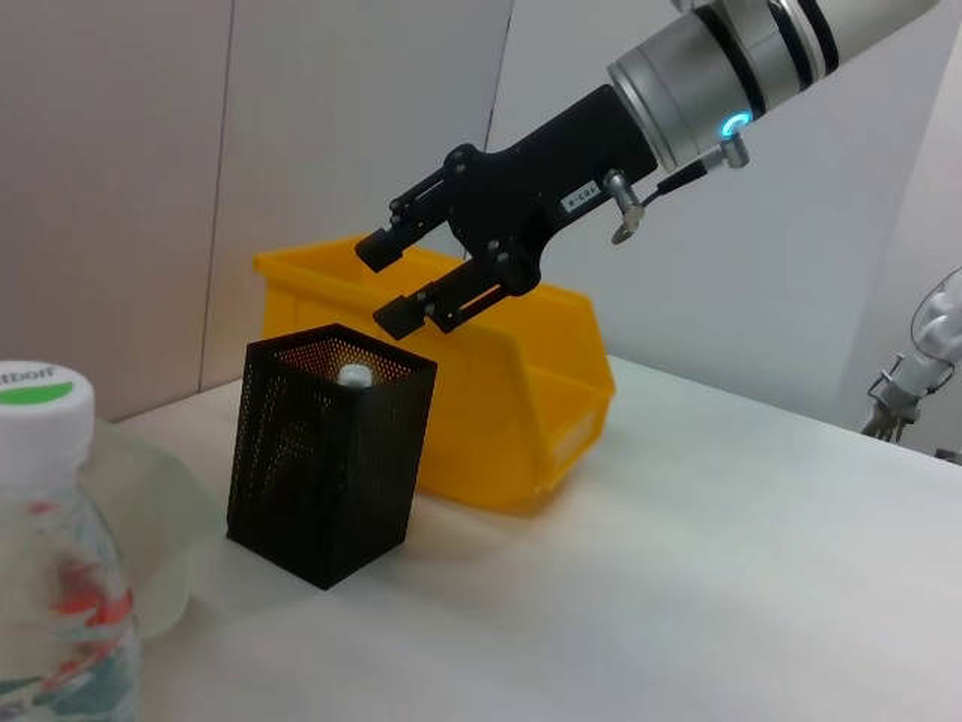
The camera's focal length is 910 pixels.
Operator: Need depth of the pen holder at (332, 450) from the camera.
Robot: 17.3 in
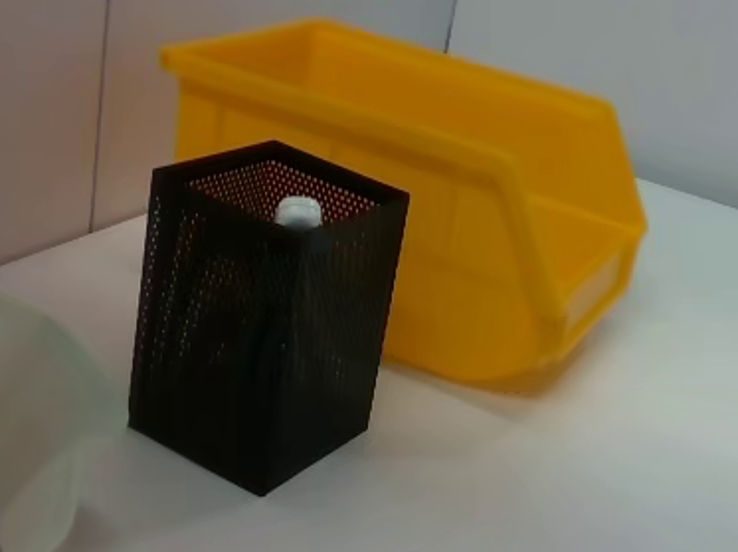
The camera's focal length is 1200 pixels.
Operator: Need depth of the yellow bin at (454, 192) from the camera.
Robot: 20.7 in
